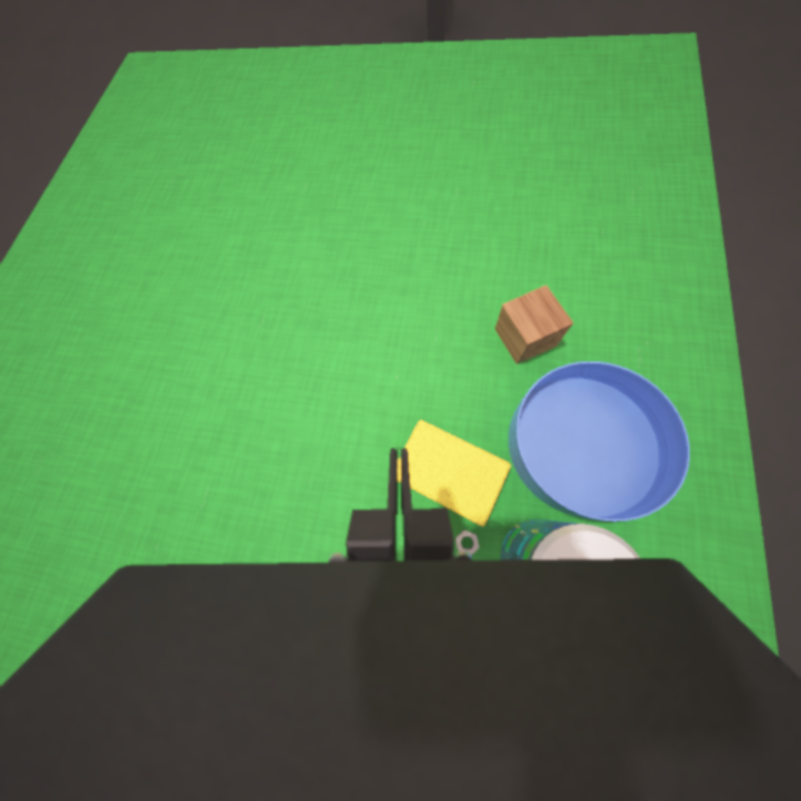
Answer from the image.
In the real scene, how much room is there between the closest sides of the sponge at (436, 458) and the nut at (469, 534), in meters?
0.010
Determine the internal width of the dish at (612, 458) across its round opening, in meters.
0.140
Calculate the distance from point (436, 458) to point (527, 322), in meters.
0.160
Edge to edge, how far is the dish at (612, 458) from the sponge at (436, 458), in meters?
0.008
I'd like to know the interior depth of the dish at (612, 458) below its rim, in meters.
0.038
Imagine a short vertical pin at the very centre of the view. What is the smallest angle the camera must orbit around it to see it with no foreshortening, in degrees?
71
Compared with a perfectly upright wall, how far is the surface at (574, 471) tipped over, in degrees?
90
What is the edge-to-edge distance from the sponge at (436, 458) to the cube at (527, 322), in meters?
0.109
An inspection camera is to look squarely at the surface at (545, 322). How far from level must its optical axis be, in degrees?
90
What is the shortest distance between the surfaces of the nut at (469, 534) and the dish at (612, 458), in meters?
0.068
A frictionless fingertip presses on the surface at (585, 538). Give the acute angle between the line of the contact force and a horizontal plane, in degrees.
88
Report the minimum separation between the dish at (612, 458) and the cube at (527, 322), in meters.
0.032
